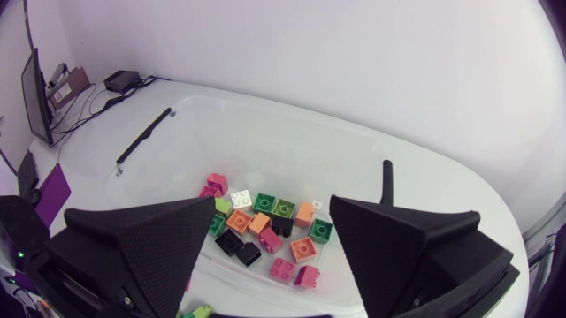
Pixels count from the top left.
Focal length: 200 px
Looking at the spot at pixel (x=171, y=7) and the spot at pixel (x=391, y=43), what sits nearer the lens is the spot at pixel (x=391, y=43).
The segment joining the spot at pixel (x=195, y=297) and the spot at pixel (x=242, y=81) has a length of 56.3 centimetres.
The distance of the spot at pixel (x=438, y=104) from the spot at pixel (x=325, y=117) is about 30.7 centimetres.
